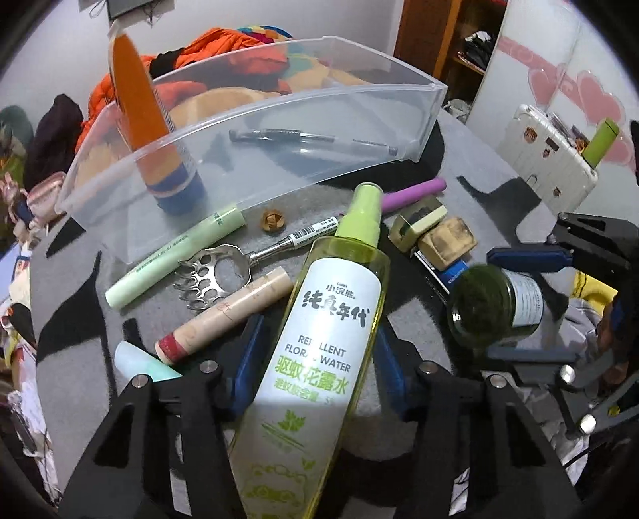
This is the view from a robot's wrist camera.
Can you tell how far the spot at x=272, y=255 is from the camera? 5.5in.
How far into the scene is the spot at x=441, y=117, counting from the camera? 9.7in.
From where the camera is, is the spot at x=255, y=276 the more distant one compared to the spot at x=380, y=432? Yes.
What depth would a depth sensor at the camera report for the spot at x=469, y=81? 40.7in.
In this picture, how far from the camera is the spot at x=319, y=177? 6.6in.
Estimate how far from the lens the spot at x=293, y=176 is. 6.1in.
